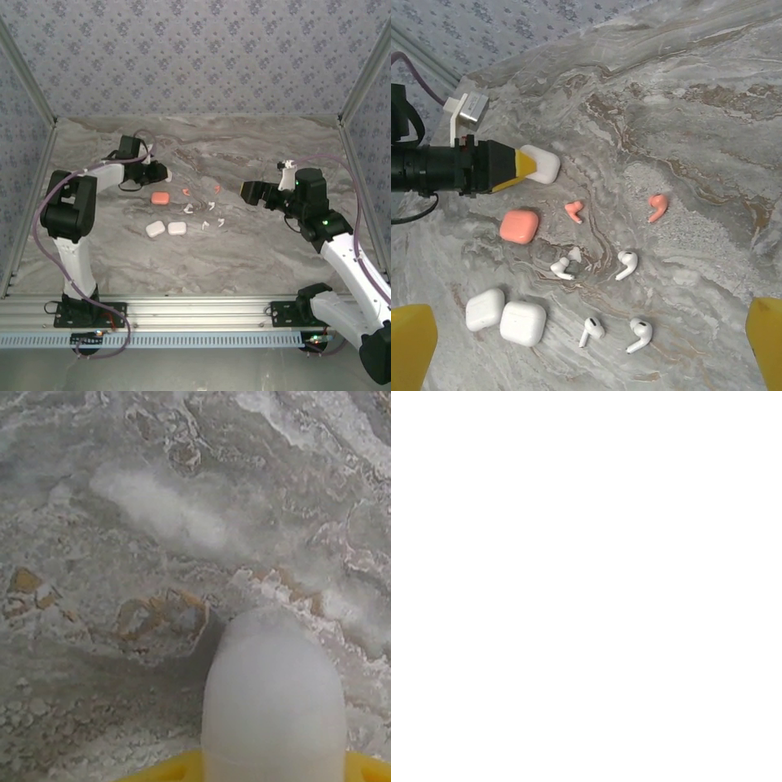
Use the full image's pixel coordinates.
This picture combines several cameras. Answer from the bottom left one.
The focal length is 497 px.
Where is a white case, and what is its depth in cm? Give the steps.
Position in the image: (272, 759)
Edge pixels: (202, 753), (344, 753)
Span in pixels = 344 - 202 = 142 px
Physical span ~ 2.0 cm
Depth = focal length * physical span / span in pixels = 497 * 2.0 / 142 = 7.0 cm
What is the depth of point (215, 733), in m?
0.068
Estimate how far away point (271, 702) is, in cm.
6.6
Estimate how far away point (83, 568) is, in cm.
10.3
